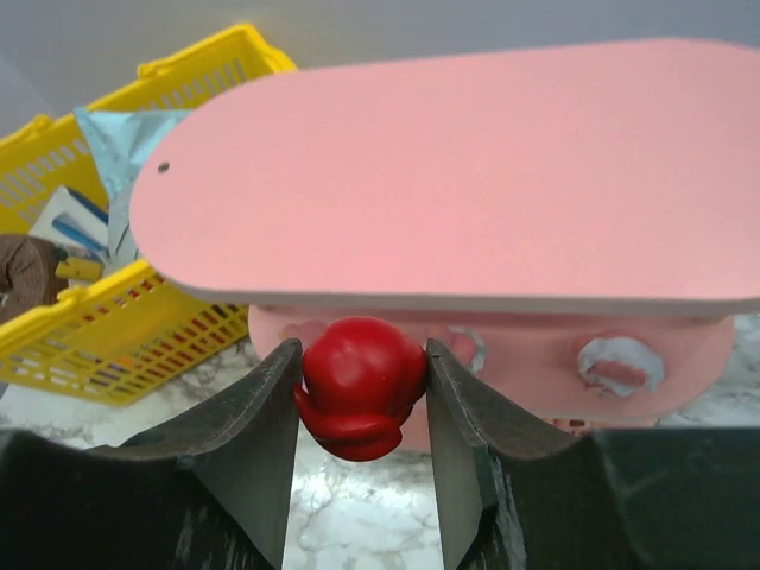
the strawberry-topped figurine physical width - 32 millimeters
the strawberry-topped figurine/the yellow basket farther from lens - the yellow basket
